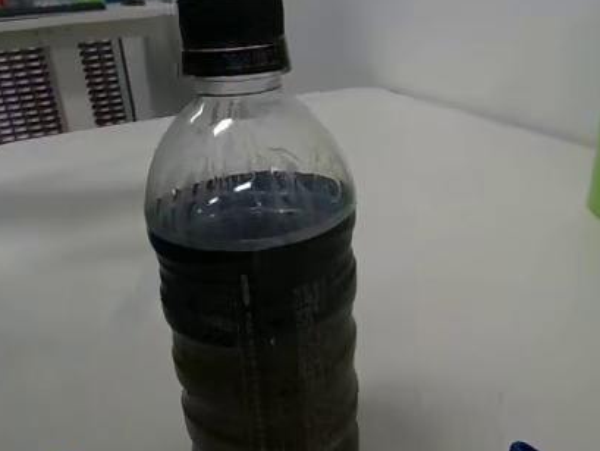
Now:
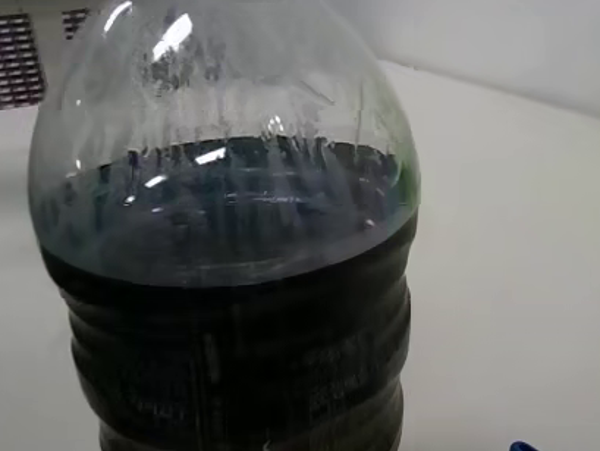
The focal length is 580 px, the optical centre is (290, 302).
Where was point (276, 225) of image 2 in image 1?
[275, 220]
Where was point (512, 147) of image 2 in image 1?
[479, 164]
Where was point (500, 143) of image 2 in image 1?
[470, 161]
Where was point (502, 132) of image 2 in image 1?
[472, 152]
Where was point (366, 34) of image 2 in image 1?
[357, 63]
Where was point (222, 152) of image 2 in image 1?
[249, 184]
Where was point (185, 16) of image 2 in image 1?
[229, 118]
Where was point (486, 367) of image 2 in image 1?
[437, 334]
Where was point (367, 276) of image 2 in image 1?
[323, 247]
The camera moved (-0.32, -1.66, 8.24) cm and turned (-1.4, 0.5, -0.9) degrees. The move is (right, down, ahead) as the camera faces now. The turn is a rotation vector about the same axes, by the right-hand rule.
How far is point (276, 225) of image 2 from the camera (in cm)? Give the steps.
In image 1: (275, 220)
Lens distortion: small
Without the rotation = (275, 220) rotated by (1.4, -0.5, 0.9) degrees = (271, 205)
Shift in y = 205 - 225 = -20 px
Pixels from centre = 205 - 302 = -97 px
Depth = (focal length * move down - pixels from centre * move ahead) / shift = (580 * (-1.66) - (-97) * 8.24) / (-20) = (-962.8 - (-799.28)) / (-20) = -163.52 / (-20) = 8.2 cm
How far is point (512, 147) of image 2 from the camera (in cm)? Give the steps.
In image 1: (479, 164)
Lens distortion: small
Without the rotation = (479, 164) rotated by (1.4, -0.5, 0.9) degrees = (477, 152)
Shift in x = 477 - 512 = -35 px
Pixels from centre = 477 - 290 = 187 px
Depth = (focal length * move right - pixels from centre * move ahead) / shift = (580 * (-0.32) - 187 * 8.24) / (-35) = (-185.6 - 1540.88) / (-35) = -1726.48 / (-35) = 49.3 cm
